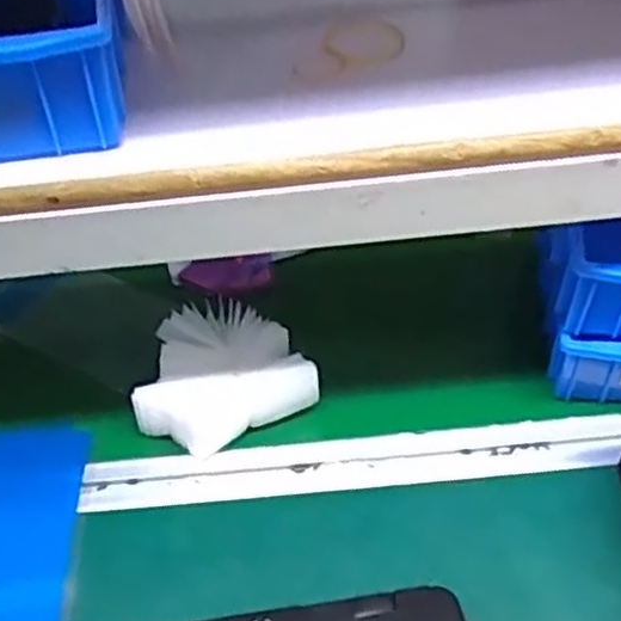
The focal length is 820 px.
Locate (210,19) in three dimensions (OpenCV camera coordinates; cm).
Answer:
(-5.9, -16.7, 49.4)

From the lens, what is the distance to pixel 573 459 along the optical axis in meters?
0.56

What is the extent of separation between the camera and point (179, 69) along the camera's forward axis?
461mm

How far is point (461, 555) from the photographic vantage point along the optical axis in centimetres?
47.7

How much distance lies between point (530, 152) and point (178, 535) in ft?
1.00

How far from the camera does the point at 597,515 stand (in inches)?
19.42

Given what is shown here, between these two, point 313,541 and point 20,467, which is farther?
point 20,467

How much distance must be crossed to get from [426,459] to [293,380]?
107 millimetres

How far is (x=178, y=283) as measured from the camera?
2.221 feet

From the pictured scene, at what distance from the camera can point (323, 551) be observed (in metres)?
0.50

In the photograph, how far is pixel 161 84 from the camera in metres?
0.46

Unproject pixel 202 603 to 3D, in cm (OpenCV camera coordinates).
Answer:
(-6.7, 18.4, 49.1)

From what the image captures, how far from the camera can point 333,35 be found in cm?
48.7

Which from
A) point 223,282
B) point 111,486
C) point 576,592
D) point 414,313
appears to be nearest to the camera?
point 576,592

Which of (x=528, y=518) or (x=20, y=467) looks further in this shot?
(x=20, y=467)

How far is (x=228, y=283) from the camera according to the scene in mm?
681

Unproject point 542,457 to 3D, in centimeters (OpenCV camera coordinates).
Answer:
(15.8, 10.2, 56.2)

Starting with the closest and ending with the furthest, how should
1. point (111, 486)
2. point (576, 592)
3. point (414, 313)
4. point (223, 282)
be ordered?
point (576, 592) → point (111, 486) → point (223, 282) → point (414, 313)

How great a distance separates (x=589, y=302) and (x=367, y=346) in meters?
0.26

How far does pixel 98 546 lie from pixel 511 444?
28.7 cm

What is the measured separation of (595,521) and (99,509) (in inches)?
12.41

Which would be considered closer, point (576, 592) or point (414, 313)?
point (576, 592)

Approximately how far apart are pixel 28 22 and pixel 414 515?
0.38m
